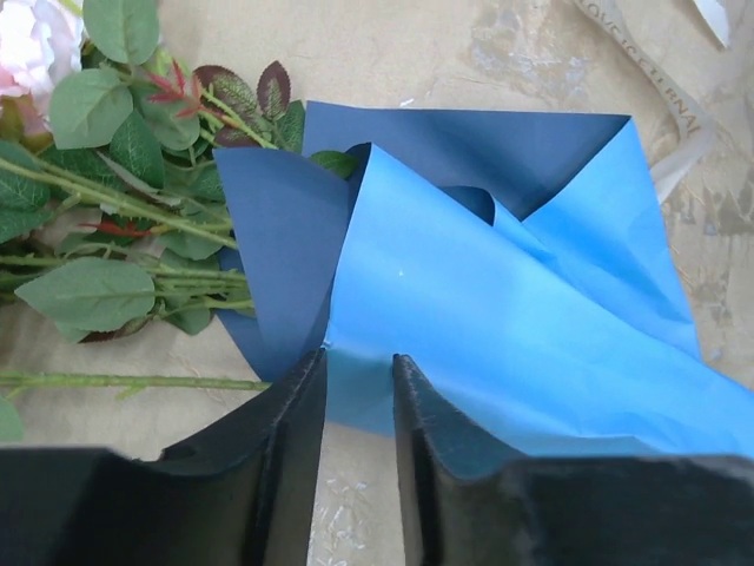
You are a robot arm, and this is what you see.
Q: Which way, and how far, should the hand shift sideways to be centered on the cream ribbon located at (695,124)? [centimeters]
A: 20.7 cm right
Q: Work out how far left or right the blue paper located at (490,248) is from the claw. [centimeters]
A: 5.2 cm right
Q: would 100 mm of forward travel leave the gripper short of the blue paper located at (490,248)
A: no
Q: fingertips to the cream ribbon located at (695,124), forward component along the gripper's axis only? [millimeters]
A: 187 mm
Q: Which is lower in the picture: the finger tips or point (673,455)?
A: point (673,455)
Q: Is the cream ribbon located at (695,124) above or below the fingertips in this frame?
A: above
